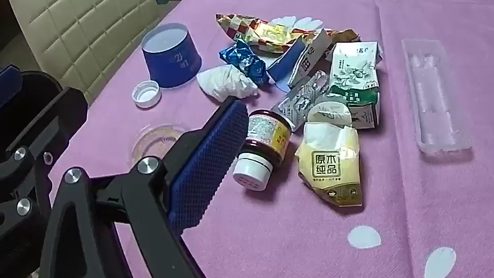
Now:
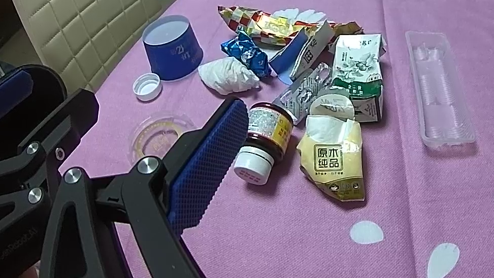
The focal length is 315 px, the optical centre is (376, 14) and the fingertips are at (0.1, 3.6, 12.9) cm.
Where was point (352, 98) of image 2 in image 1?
[349, 105]
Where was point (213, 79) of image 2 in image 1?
[212, 86]
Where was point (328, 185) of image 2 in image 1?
[326, 191]
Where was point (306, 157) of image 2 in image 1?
[304, 163]
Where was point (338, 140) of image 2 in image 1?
[336, 147]
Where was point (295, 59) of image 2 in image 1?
[293, 67]
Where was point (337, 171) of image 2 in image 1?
[335, 177]
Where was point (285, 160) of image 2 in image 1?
[284, 167]
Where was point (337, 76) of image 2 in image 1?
[334, 84]
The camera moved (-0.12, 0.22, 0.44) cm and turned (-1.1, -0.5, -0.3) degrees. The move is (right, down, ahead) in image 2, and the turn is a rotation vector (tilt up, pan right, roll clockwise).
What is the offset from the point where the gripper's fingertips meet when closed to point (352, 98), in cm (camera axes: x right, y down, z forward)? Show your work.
In image 1: (349, 105)
Lens distortion: small
Corrected for the turn = (349, 105) rotated by (1.1, 0.5, 0.3) degrees = (351, 98)
Shift in x = 351 - 352 = -1 px, too small to triangulate
Depth: about 28.0 cm
Right of the camera: about -2.2 cm
Down from the camera: about 7.7 cm
From the fingertips = (right, down, depth) - fingertips = (-2.2, 7.7, 28.0) - (0.1, 3.6, 12.9) = (-2.3, 4.1, 15.1) cm
Would the fingertips close on that exact spot? no
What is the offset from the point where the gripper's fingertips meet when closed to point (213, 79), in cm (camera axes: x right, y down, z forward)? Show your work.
In image 1: (212, 86)
Lens distortion: too large to triangulate
Depth: about 31.4 cm
Right of the camera: about -18.3 cm
Down from the camera: about 7.2 cm
From the fingertips = (right, down, depth) - fingertips = (-18.3, 7.2, 31.4) - (0.1, 3.6, 12.9) = (-18.4, 3.6, 18.5) cm
Would the fingertips close on that exact spot? no
